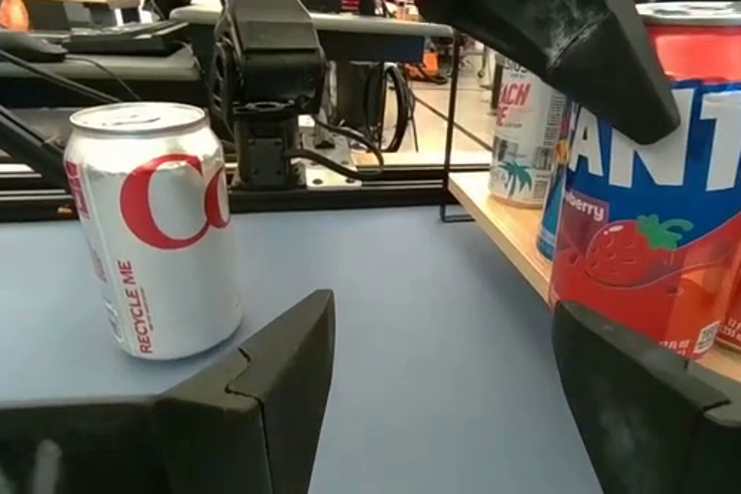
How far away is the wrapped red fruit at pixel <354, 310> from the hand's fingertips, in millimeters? I can't see the wrapped red fruit here.
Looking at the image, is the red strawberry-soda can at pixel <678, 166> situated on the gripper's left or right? Right for the red strawberry-soda can at pixel <678, 166>.
